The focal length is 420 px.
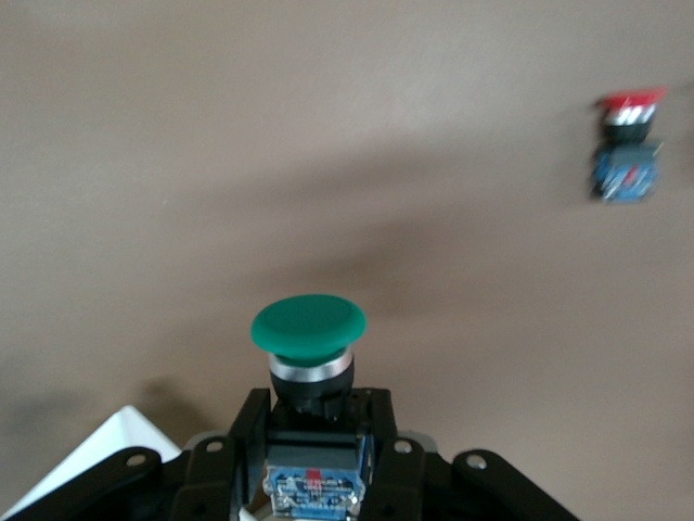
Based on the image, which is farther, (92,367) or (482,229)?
(92,367)

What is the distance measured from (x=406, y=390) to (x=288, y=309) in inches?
12.03

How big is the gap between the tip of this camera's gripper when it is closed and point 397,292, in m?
0.237

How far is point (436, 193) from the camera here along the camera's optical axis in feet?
1.184

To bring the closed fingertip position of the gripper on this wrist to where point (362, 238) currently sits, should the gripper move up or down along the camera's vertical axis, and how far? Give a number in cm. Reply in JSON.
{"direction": "up", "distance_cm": 8.1}

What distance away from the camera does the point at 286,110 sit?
1.158 feet

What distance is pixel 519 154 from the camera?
0.344m

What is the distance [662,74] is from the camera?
1.037ft

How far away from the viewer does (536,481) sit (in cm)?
44.0

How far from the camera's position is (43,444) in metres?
0.496

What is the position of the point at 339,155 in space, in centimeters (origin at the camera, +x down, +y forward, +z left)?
(-9.1, 36.0, 0.8)

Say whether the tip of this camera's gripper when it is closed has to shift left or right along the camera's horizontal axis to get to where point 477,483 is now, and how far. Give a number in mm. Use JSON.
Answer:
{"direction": "right", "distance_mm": 41}

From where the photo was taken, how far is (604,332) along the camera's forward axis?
38.4 centimetres

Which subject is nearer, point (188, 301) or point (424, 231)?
point (424, 231)

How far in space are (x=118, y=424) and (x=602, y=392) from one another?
45.2 centimetres

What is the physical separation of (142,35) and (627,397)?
1.794 feet

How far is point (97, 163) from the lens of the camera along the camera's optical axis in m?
0.384

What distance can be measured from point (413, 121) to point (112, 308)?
1.148 ft

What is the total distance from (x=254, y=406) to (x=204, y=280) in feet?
0.950

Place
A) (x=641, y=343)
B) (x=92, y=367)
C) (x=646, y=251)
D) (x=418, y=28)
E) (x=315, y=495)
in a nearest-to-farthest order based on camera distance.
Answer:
(x=315, y=495) → (x=418, y=28) → (x=646, y=251) → (x=641, y=343) → (x=92, y=367)

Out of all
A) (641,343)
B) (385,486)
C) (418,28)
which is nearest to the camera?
(385,486)

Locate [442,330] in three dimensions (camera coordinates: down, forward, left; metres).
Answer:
(0.065, 0.399, -0.089)

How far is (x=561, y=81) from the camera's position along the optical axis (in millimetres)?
324

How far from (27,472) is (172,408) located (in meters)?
0.230

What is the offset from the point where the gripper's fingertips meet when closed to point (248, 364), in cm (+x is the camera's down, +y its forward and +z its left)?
(4.6, 27.0, 9.4)

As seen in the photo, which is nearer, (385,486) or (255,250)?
(385,486)

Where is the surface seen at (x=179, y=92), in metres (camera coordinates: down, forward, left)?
(-0.145, 0.357, 0.146)
